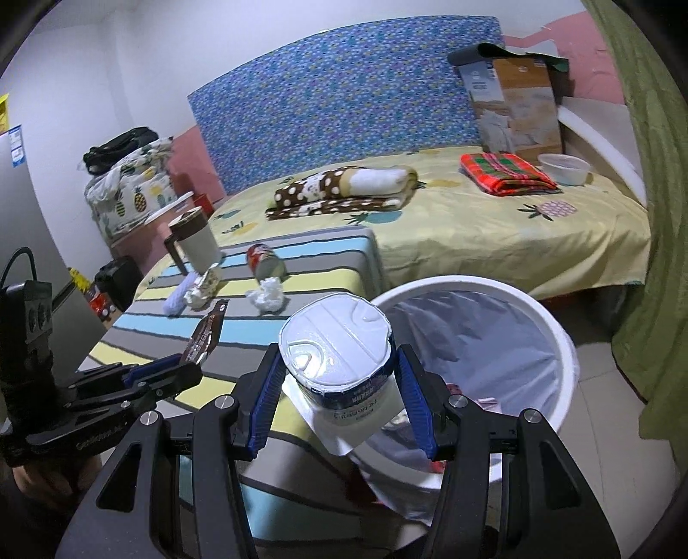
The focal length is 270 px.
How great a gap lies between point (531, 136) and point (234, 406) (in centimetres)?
126.9

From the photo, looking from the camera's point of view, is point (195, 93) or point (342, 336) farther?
point (195, 93)

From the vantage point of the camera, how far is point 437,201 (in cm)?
69.7

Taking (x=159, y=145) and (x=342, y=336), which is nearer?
(x=342, y=336)

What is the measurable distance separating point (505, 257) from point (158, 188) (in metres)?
1.492

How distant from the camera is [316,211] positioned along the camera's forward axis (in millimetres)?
861

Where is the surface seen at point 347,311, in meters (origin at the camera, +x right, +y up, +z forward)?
(0.005, -0.011, 0.114)

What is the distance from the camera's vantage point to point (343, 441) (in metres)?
0.124

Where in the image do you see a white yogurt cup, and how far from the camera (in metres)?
[340,344], 0.104 metres

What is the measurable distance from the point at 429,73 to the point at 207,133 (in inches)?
54.91

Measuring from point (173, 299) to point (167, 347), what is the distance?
10.2cm

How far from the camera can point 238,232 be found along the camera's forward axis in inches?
36.54

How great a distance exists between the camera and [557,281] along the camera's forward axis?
18.79 inches

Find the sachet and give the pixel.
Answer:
[205,333]

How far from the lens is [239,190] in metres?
1.603

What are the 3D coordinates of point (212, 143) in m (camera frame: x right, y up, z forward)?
(-0.814, 0.933, 1.425)

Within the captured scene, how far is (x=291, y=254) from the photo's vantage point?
0.483 meters

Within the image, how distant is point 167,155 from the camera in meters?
1.136

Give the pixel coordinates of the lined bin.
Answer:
(563, 357)

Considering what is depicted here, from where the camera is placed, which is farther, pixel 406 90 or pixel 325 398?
pixel 406 90
